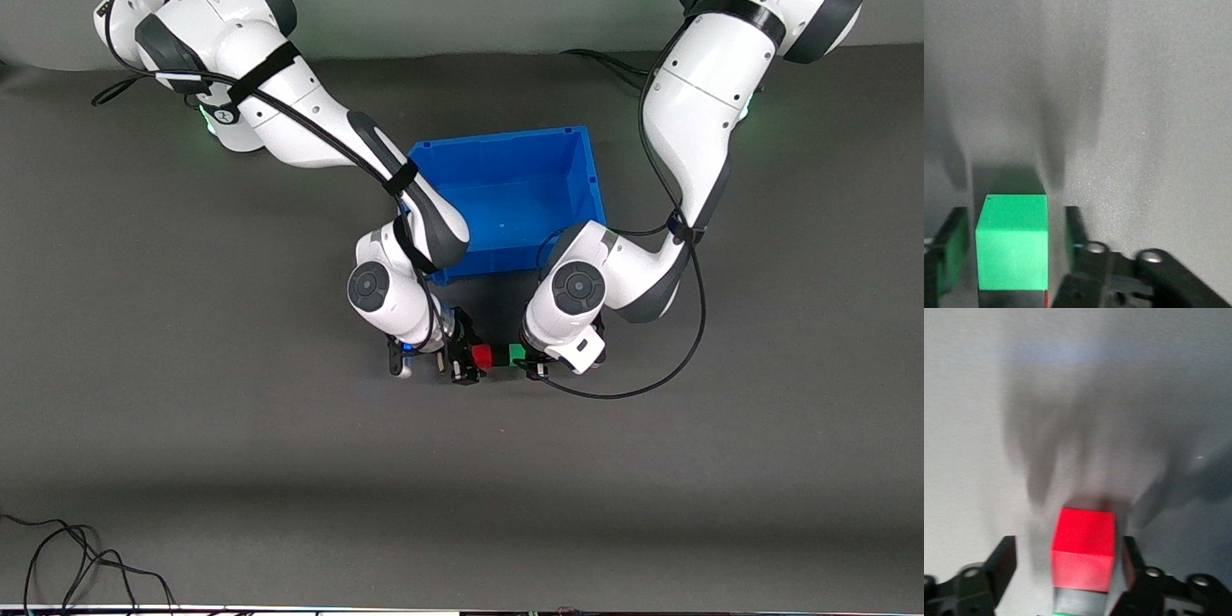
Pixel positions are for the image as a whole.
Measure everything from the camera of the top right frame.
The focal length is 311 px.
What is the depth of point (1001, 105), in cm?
16.4
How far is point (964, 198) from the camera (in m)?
0.179
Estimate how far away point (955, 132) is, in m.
0.168
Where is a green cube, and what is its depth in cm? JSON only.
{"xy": [1011, 251], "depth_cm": 13.6}
